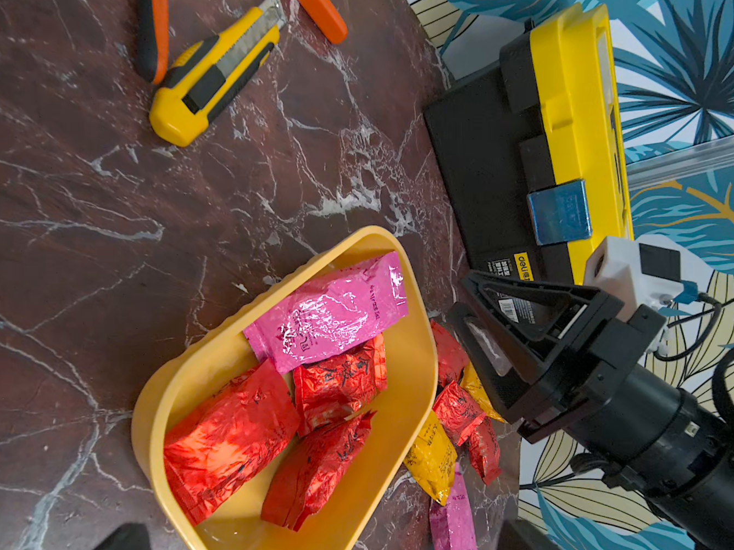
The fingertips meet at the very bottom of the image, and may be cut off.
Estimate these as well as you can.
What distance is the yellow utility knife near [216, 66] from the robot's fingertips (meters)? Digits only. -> 0.266
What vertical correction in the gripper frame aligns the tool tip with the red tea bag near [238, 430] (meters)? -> 0.069 down
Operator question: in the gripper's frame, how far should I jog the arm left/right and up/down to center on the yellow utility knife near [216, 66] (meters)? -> 0.070 to the left, 0.122 up
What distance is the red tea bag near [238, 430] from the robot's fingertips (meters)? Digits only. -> 0.145
